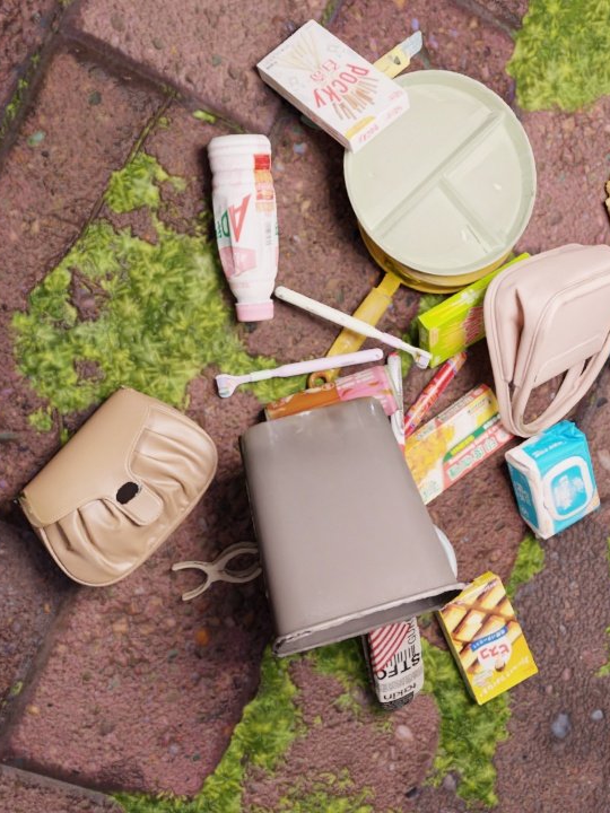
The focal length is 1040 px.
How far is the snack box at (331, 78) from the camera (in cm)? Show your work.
Endpoints: (283, 42), (387, 126)
Real size ≈ 14.5 cm
Size in pixels = √((387 - 283)² + (126 - 42)²) = 134 px
Depth = focal length · real size / size in pixels = 1040 · 14.5 / 134 = 112.5 cm
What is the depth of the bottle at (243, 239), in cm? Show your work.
Endpoints: (237, 134), (255, 321)
Real size ≈ 20.5 cm
Size in pixels = √((255 - 237)² + (321 - 134)²) = 188 px
Depth = focal length · real size / size in pixels = 1040 · 20.5 / 188 = 113.4 cm
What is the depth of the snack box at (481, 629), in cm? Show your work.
Endpoints: (464, 587), (507, 690)
Real size ≈ 13.7 cm
Size in pixels = √((507 - 464)² + (690 - 587)²) = 112 px
Depth = focal length · real size / size in pixels = 1040 · 13.7 / 112 = 127.2 cm
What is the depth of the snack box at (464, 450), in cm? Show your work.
Endpoints: (410, 470), (497, 403)
Real size ≈ 13.1 cm
Size in pixels = √((497 - 410)² + (470 - 403)²) = 110 px
Depth = focal length · real size / size in pixels = 1040 · 13.1 / 110 = 123.9 cm
